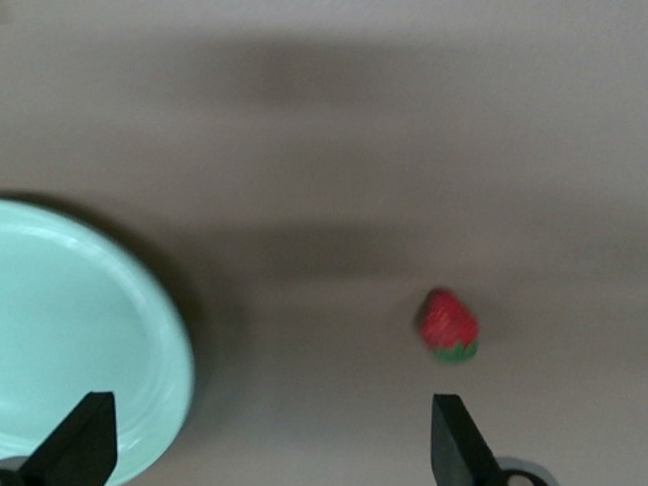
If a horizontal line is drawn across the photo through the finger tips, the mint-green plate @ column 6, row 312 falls above it.
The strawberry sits 6.2 in from the gripper's fingertips.
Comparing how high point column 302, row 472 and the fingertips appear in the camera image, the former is lower.
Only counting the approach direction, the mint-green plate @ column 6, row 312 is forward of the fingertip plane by 5.4 in.
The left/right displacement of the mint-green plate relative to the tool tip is 6.4 in left.
